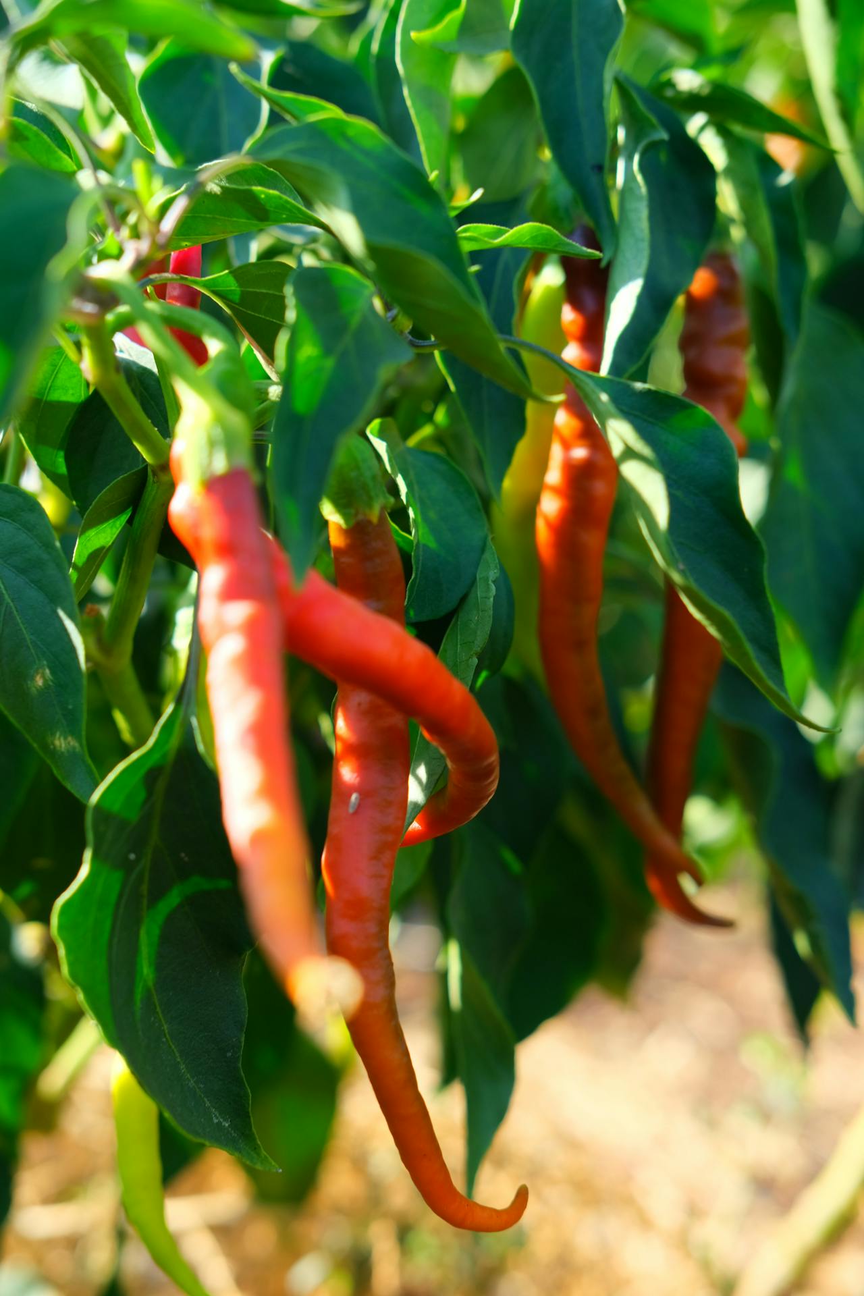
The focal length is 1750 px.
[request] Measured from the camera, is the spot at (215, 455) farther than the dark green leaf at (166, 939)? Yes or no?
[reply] no
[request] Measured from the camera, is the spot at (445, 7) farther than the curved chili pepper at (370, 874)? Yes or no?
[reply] yes
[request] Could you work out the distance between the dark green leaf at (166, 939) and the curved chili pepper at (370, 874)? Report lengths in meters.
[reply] Approximately 0.049 m.
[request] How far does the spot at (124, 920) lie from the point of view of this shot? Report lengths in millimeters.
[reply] The spot at (124, 920) sits about 352 mm away.
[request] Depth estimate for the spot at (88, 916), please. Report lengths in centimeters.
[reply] I'd say 34.3 cm.
